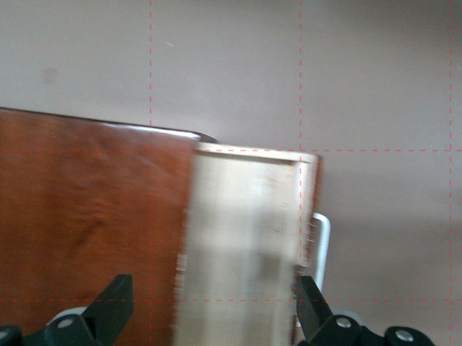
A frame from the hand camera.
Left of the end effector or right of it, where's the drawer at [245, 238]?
right
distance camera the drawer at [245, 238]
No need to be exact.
41 cm
